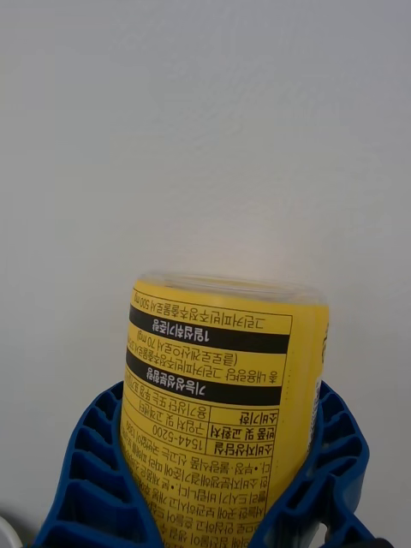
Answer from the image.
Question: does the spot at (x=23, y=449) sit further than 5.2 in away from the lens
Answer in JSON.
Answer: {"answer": true}

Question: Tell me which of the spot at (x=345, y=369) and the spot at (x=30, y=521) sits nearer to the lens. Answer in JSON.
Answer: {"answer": "spot at (x=345, y=369)"}

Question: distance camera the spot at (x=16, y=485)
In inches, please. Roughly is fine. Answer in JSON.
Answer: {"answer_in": 10}

